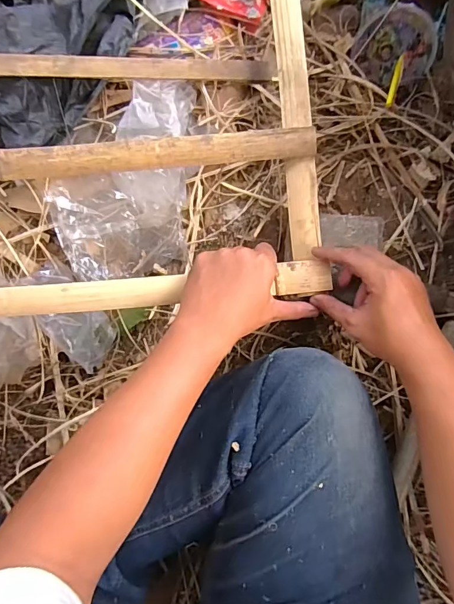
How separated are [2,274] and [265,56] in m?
0.424

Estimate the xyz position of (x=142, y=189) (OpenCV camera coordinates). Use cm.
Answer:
(-9.7, -12.9, 47.9)

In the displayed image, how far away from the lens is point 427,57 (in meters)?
0.481

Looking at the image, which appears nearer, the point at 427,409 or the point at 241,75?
the point at 427,409

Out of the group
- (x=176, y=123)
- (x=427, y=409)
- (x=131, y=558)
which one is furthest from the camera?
(x=176, y=123)

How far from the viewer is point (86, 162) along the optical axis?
0.427m

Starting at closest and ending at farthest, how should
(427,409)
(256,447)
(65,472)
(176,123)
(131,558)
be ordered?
(65,472), (427,409), (256,447), (131,558), (176,123)

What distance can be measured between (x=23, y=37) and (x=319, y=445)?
0.564 m

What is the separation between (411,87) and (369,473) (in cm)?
45.1

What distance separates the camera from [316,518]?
362 millimetres

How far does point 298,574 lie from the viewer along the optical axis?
0.363 m

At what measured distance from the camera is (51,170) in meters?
0.428

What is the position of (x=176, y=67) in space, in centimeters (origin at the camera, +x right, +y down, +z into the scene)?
(-5.9, -27.5, 48.5)

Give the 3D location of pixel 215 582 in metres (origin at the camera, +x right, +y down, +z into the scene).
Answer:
(-0.011, 0.260, 0.400)

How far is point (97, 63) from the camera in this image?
18.29 inches

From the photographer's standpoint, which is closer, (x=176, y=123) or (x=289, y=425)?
(x=289, y=425)

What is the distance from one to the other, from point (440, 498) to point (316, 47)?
521mm

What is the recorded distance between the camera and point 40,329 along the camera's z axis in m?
0.513

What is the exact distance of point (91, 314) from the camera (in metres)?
0.486

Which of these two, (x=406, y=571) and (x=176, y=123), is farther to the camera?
(x=176, y=123)

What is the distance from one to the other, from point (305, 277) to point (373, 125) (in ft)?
0.755

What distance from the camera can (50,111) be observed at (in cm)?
53.0

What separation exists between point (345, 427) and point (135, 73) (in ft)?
1.430
